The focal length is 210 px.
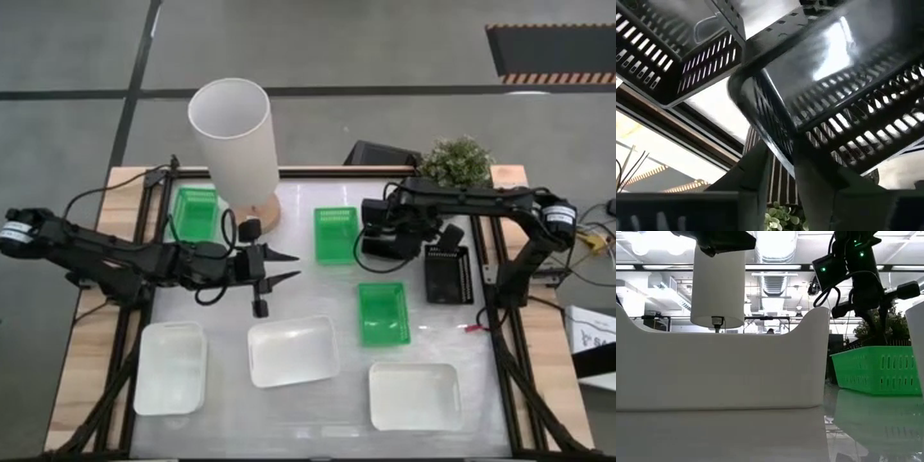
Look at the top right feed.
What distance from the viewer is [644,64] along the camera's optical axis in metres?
0.186

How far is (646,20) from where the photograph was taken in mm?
186

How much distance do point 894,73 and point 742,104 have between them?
0.133 m

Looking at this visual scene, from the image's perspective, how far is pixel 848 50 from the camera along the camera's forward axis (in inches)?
5.80

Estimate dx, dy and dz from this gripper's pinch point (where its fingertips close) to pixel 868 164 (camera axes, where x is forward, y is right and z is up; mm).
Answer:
(22, 53, -12)

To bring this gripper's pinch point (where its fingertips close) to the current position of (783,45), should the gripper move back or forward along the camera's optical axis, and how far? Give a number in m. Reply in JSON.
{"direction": "back", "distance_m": 0.031}

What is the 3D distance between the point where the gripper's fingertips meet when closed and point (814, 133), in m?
0.059

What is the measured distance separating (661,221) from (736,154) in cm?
30.1

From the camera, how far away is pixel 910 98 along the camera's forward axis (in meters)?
0.145

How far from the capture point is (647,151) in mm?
367

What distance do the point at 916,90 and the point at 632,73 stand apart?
224mm

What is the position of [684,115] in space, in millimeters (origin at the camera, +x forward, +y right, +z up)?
(266, -110, 0)

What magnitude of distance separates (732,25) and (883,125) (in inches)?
4.74

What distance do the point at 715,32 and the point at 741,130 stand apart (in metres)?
0.151

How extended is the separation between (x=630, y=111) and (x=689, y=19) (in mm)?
161

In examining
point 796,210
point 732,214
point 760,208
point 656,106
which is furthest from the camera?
point 656,106

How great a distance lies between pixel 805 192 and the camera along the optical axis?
0.086 meters

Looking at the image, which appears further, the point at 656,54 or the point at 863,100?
the point at 656,54

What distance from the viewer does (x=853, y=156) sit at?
14.0cm

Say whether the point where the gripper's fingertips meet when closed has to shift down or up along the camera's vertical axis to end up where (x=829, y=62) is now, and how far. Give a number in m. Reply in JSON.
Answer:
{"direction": "up", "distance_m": 0.056}

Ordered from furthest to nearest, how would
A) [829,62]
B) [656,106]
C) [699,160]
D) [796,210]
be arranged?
[699,160] > [656,106] > [796,210] > [829,62]

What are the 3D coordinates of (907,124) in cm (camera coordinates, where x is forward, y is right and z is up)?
(13.8, 9.0, -0.6)

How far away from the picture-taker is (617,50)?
171mm

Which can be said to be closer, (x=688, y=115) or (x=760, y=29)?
(x=760, y=29)

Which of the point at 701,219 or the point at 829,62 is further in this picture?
the point at 829,62

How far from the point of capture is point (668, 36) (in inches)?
7.76

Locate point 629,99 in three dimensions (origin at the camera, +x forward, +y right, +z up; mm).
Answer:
(260, -179, 20)
